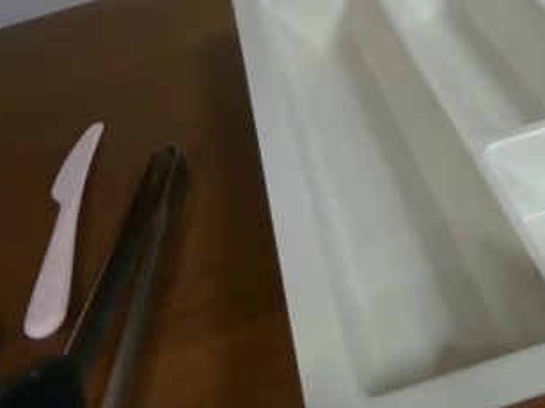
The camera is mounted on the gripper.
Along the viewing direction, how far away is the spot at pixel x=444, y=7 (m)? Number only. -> 0.397
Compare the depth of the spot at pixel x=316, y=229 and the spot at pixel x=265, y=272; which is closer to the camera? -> spot at pixel x=316, y=229
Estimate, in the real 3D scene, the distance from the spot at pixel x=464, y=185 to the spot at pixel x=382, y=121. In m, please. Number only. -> 0.102
